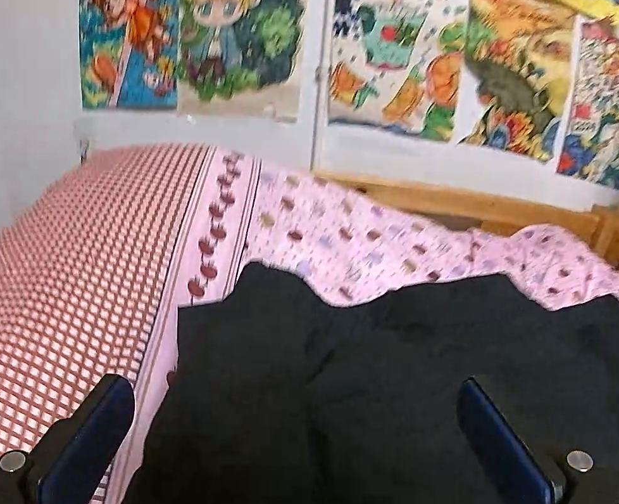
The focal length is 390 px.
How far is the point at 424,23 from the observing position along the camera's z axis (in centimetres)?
63.5

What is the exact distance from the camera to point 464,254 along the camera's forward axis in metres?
0.558

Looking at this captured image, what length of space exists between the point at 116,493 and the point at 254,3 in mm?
769

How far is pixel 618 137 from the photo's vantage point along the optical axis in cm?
69.0

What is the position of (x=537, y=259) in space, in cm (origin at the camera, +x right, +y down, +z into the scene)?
(37.7, 0.9, 56.7)

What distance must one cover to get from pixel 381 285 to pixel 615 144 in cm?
75.0

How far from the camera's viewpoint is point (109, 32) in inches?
25.95

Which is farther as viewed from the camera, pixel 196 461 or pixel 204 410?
pixel 204 410

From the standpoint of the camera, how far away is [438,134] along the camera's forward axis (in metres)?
0.745

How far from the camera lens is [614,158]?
2.343 ft

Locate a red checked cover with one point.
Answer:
[48, 282]

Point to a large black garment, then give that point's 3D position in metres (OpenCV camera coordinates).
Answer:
(365, 409), at (0.034, 0.092, 0.215)

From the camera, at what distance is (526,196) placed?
79.0 centimetres

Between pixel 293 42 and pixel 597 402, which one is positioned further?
pixel 293 42

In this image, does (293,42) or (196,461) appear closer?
(196,461)

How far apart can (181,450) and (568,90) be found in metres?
0.916

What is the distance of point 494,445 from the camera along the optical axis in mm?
80

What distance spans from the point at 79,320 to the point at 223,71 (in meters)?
0.600

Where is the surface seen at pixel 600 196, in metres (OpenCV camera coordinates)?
(0.723, -0.146, 0.765)
